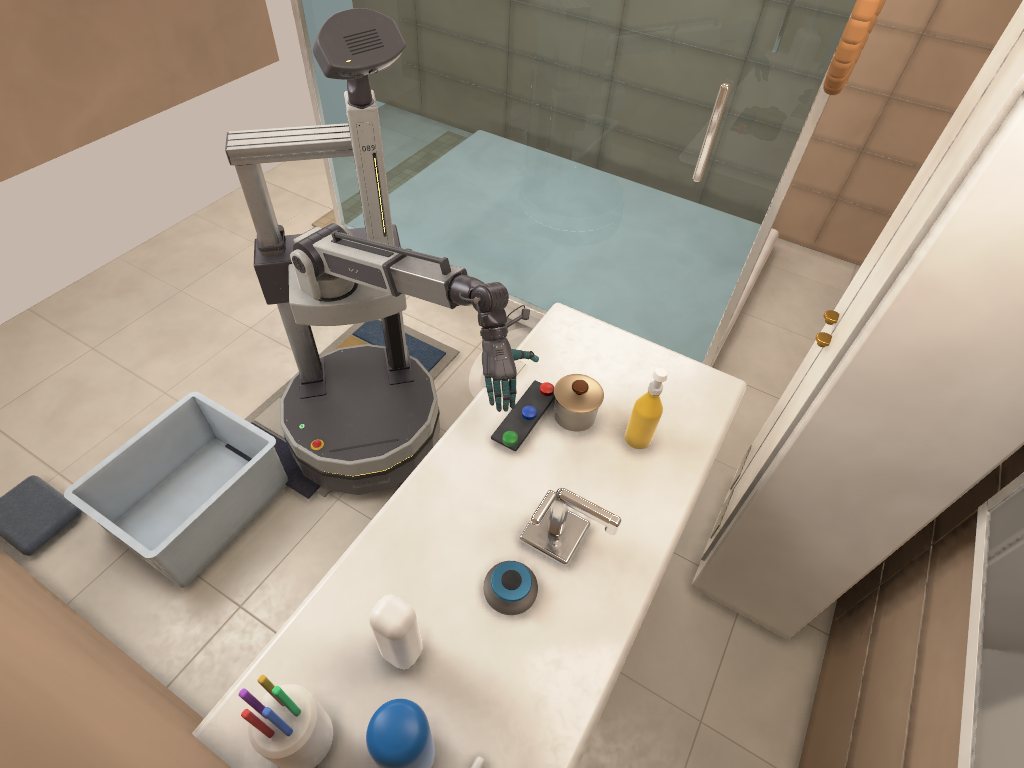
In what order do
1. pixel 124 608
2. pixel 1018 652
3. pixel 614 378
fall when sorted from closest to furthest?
pixel 1018 652, pixel 614 378, pixel 124 608

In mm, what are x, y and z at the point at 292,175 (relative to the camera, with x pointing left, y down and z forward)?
(1421, -1350, 3867)

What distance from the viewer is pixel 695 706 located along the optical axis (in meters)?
1.930

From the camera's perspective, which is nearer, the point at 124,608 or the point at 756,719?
the point at 756,719

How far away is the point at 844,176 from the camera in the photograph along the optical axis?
3251mm

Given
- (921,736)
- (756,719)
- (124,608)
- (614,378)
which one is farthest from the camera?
(124,608)

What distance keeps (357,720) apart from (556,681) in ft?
1.282

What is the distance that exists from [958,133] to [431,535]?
53.89 inches

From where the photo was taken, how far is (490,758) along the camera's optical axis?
43.57 inches

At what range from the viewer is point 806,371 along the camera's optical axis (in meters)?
1.702

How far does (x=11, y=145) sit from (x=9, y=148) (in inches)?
0.86

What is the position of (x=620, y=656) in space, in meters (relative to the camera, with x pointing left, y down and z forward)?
(-0.225, 0.565, 1.237)

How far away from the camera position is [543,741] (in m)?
1.129

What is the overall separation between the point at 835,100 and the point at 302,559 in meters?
3.308

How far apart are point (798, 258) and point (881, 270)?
249.4cm

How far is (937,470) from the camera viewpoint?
132.2 cm

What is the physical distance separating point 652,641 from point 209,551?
1592mm

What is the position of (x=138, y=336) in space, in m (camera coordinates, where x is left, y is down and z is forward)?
(1.800, -0.229, 2.877)

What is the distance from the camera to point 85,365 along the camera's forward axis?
2743 millimetres

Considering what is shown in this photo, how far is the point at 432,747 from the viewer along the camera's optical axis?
1.038m

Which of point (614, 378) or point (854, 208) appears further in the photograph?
point (854, 208)

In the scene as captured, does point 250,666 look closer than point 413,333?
Yes

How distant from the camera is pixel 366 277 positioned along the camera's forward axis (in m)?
1.607
